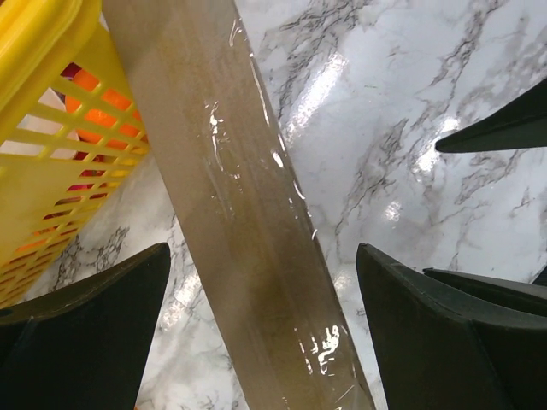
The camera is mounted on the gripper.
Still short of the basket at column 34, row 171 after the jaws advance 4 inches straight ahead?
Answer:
Nope
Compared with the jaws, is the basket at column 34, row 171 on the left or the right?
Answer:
Left for the basket at column 34, row 171.
